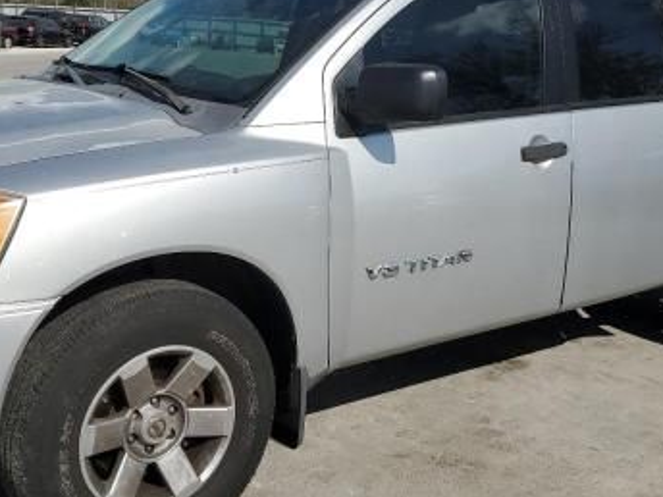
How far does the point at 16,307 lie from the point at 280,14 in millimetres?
1543

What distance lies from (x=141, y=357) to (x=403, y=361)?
86.4 inches

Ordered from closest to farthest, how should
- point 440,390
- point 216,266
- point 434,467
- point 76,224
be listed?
point 76,224
point 216,266
point 434,467
point 440,390

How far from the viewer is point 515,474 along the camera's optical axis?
12.5 ft

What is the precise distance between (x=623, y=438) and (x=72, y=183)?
8.34ft

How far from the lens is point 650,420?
172 inches

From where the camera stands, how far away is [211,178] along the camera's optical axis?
118 inches

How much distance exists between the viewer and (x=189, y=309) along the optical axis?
9.78 feet

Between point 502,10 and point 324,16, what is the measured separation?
768 millimetres

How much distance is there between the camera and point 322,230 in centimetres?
326

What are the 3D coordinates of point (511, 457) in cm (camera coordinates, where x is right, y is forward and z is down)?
(69, 395, 80)

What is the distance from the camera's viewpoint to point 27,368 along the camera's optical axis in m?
2.76

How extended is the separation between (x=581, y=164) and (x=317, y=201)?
50.1 inches

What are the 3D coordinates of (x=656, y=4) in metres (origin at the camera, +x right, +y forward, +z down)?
(1.43, 4.51, -1.07)

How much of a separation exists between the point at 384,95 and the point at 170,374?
107 cm

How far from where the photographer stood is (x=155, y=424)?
303 centimetres

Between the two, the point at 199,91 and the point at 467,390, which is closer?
the point at 199,91

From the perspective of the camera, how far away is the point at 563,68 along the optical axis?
3.99 m

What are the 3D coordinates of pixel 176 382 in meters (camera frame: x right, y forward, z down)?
(-0.46, 3.03, 0.39)

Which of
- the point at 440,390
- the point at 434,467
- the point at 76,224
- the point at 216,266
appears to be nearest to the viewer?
the point at 76,224

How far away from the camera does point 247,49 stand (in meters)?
3.60

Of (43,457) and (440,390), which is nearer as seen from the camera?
(43,457)

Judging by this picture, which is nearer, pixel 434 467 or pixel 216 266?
pixel 216 266
